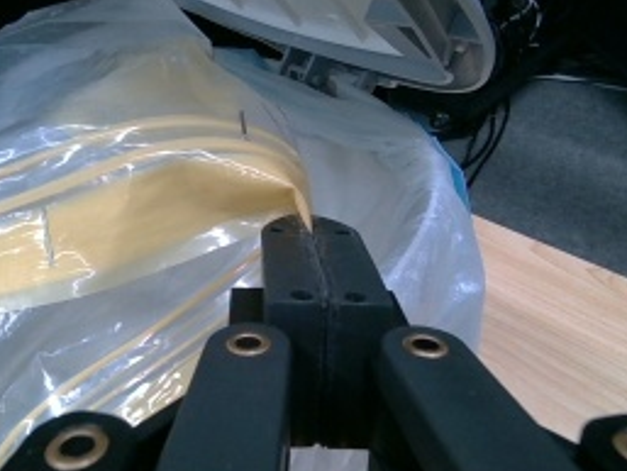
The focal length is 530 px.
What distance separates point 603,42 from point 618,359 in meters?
1.586

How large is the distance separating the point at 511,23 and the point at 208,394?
1.741 metres

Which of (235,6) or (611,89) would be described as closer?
(235,6)

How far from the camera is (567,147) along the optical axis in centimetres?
154.0

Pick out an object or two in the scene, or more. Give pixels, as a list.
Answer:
- clear yellow-tinted plastic pouch [50,255]

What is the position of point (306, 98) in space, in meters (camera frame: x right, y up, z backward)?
(-0.003, 0.051, -0.200)

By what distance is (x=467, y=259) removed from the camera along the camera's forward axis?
0.168m

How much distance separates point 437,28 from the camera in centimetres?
12.2

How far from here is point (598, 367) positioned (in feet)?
1.252

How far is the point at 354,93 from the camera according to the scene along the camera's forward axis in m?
0.204

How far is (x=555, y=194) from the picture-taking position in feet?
4.641

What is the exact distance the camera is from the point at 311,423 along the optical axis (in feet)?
0.274

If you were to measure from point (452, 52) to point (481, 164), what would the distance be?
4.796ft

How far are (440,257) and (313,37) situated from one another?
0.097 meters

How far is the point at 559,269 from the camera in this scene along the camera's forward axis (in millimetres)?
445

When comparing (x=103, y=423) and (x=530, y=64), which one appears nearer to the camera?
(x=103, y=423)

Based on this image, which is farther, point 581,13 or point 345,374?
point 581,13

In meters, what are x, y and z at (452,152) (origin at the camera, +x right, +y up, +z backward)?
(0.397, 0.239, -1.583)
